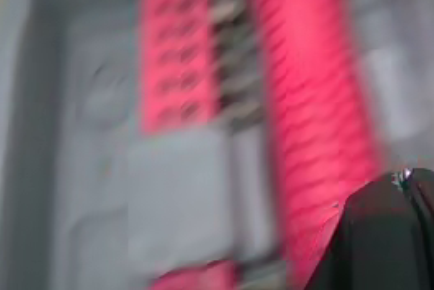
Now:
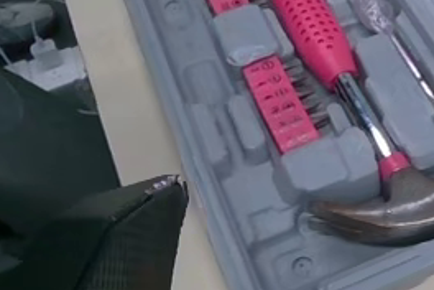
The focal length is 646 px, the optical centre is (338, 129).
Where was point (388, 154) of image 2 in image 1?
out of view
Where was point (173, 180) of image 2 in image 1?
on the gripper
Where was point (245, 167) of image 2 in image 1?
out of view
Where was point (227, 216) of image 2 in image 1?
out of view
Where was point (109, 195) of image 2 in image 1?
on the gripper
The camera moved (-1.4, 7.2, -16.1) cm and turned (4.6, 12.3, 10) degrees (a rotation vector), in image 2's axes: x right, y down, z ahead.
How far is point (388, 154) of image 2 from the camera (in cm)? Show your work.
In image 1: out of view, so can't triangulate
Estimated depth: about 24.8 cm
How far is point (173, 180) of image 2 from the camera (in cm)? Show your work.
In image 1: it moves with the camera, so can't triangulate
Estimated depth: about 9.8 cm
